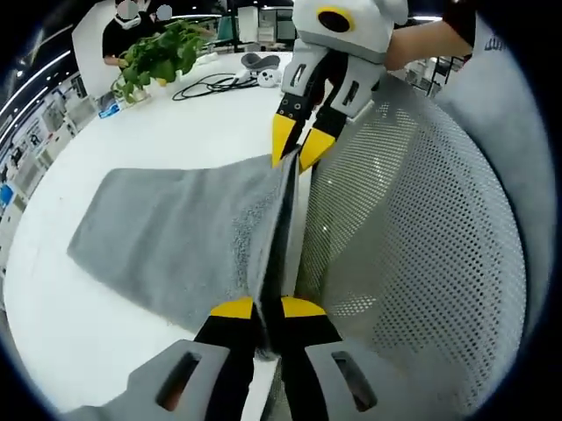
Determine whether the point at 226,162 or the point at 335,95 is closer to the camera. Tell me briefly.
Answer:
The point at 335,95 is nearer.
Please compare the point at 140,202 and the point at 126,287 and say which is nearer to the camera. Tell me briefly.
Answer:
The point at 126,287.
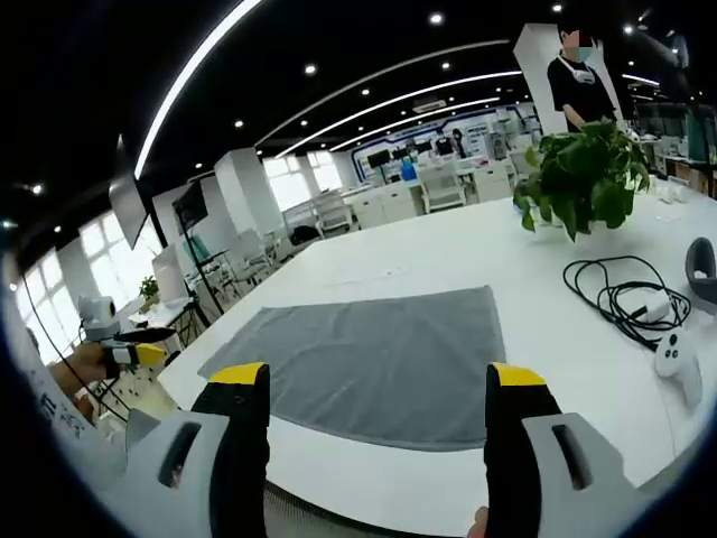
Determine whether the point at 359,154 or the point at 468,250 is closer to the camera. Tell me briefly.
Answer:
The point at 468,250 is nearer.
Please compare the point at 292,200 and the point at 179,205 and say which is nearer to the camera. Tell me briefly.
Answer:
The point at 179,205.
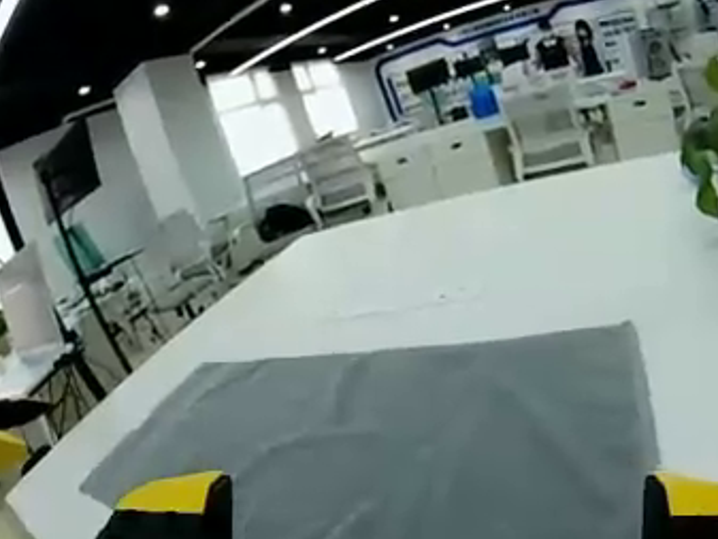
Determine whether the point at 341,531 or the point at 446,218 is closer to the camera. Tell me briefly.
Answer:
The point at 341,531 is nearer.
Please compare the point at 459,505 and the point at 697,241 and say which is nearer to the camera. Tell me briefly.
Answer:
The point at 459,505.
